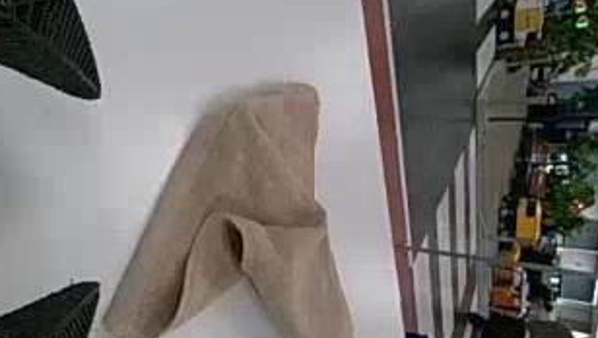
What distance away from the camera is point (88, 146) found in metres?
0.233

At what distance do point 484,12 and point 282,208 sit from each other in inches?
285.65

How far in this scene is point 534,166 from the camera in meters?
10.461

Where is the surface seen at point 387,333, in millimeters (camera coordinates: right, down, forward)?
(147, 277, 710)

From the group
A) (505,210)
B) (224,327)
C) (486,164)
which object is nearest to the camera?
(224,327)

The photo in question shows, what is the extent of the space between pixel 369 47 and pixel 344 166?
2.417 meters

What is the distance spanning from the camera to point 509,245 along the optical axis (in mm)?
8668

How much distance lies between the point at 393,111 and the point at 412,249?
122.1 centimetres

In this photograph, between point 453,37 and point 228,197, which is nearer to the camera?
point 228,197

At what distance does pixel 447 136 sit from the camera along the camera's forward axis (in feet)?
15.903

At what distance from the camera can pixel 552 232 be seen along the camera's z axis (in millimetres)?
9530

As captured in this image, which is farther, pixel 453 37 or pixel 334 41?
pixel 453 37

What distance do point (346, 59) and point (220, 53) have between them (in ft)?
0.771

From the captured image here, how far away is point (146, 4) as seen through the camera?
26.7 centimetres

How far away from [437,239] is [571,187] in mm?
7072

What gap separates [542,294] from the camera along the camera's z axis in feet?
28.490

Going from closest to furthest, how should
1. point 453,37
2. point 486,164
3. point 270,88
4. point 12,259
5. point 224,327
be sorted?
point 12,259
point 224,327
point 270,88
point 453,37
point 486,164

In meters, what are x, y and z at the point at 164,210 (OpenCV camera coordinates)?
(-0.091, 0.028, 0.275)

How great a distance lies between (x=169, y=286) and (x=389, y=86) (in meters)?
3.035

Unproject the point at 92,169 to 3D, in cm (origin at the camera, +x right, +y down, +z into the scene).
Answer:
(-12.1, 0.0, 23.5)

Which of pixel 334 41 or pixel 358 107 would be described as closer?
pixel 334 41

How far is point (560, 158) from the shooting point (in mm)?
10404

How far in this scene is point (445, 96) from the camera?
4.694m
